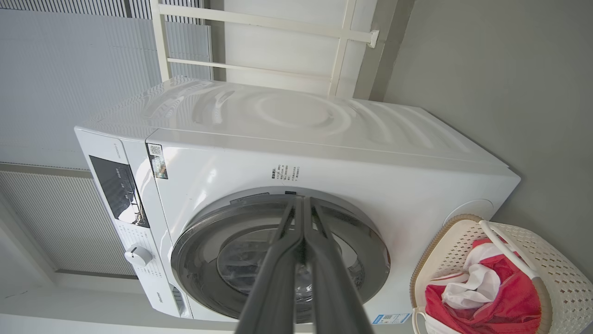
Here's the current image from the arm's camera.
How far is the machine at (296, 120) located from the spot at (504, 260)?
484 millimetres.
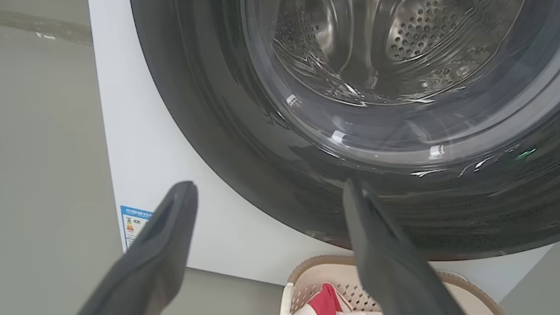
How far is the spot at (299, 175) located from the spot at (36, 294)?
422 millimetres.
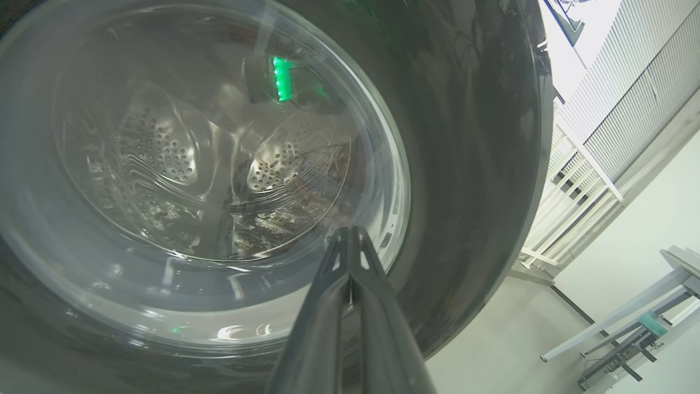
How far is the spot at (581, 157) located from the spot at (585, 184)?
246 millimetres.
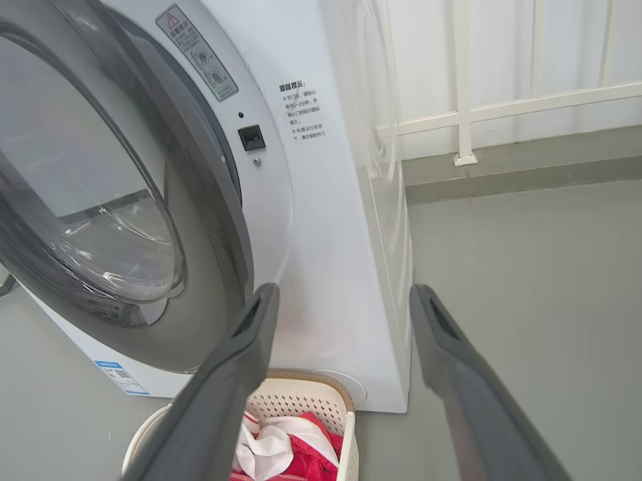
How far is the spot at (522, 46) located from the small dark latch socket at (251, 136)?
1042 millimetres.
